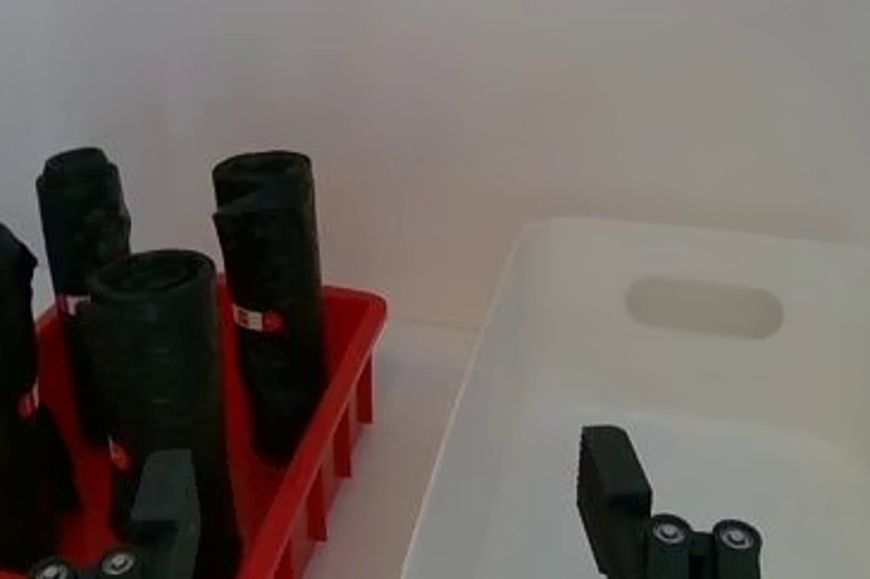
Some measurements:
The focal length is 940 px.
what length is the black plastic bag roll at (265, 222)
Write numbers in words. sixteen centimetres
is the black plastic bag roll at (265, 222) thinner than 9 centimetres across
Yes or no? yes
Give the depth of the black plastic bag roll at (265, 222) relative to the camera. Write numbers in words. forty-three centimetres
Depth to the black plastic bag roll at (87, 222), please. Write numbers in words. forty-five centimetres
